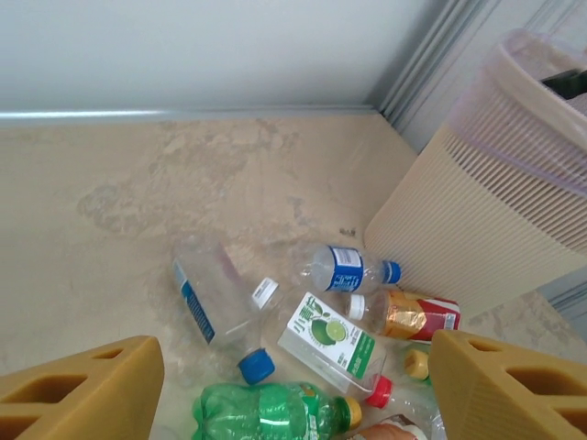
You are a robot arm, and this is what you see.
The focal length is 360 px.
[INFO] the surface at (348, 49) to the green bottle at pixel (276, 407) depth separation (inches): 18.0
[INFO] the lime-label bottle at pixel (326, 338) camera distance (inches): 14.6
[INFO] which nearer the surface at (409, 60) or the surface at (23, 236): surface at (23, 236)
